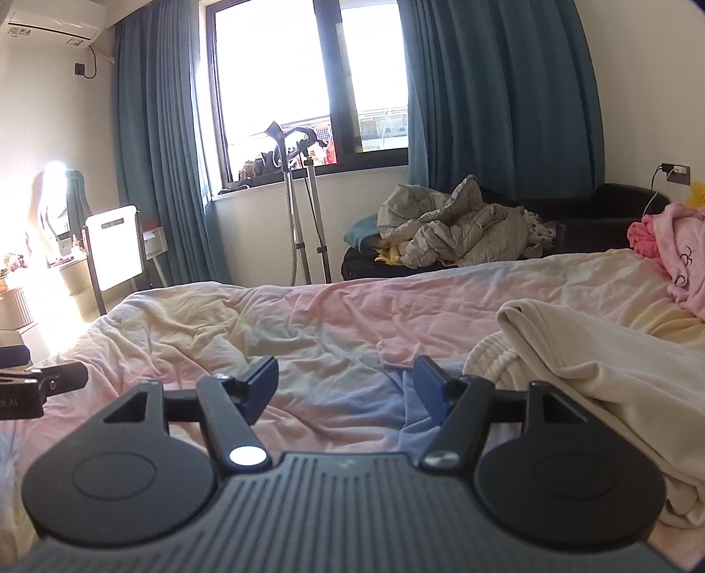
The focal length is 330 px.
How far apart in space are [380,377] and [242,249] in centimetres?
169.8

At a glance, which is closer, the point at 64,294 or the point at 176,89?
the point at 64,294

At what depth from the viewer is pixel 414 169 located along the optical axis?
5.185ft

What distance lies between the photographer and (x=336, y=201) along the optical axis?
5.856ft

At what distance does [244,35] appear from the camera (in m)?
1.633

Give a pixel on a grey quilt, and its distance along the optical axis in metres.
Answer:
[458,229], 1.230 metres

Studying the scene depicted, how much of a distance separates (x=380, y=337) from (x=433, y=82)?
4.926 feet

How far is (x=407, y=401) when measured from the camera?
340mm

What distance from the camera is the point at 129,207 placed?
51.09 inches

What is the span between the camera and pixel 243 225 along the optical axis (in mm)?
1878

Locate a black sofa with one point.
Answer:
(617,211)

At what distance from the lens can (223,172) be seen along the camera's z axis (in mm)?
1932

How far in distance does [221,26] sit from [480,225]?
6.873 ft

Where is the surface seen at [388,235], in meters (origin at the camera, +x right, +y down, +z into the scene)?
(0.185, -0.207, 1.373)

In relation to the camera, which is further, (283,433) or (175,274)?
(175,274)

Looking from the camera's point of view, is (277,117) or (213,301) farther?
(277,117)

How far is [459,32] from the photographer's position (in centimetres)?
129.9

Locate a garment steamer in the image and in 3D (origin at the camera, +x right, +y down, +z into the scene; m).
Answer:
(314, 194), at (-0.133, -0.397, 1.412)

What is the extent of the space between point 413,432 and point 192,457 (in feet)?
0.947

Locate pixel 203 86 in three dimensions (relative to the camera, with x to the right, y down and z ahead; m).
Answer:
(-0.897, -1.258, 1.676)
